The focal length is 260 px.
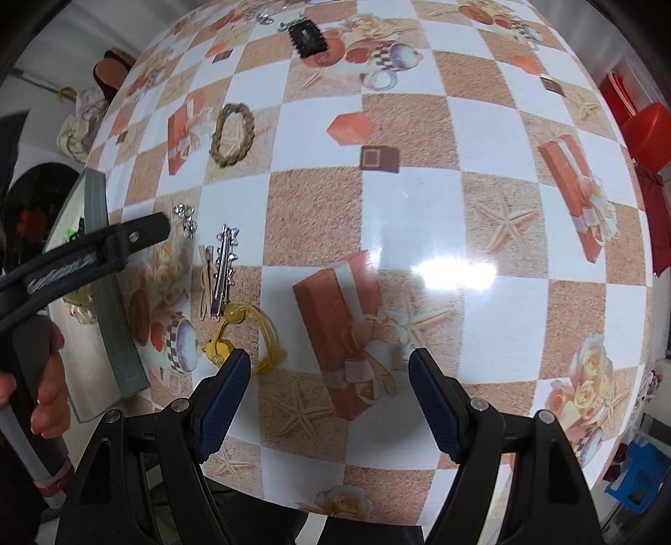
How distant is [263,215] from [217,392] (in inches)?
4.81

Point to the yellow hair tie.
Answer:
[247, 335]

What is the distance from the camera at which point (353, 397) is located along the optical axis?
0.149 metres

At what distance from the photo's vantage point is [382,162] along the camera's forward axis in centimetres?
14.9

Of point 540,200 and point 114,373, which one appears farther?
point 114,373

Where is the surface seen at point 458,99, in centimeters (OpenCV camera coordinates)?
(9.6, -13.9, 13.6)

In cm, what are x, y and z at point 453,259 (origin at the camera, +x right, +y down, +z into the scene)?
(7.3, -1.5, 13.8)

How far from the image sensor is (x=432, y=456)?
134mm

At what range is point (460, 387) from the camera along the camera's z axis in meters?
0.080

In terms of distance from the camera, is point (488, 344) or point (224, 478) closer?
point (488, 344)

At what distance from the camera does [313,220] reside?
0.158 metres

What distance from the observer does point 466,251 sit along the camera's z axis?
0.136 meters

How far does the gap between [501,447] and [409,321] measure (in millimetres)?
98

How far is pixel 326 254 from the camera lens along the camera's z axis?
0.510 ft

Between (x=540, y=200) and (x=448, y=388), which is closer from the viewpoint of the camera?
(x=448, y=388)

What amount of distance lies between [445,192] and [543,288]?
0.090 m

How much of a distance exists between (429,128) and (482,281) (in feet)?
0.352

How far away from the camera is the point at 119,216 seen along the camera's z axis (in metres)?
0.211
